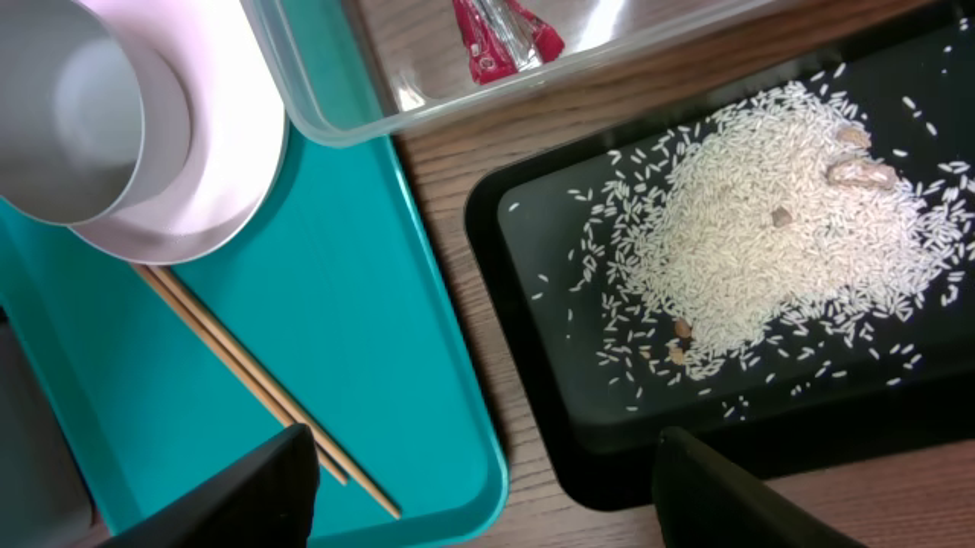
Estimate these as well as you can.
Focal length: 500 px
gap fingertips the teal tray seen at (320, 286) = 235 mm
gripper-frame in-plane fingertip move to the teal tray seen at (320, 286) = 102 mm to the left, then 64 mm down
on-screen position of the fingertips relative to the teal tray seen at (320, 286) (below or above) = below
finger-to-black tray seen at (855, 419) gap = 260 mm
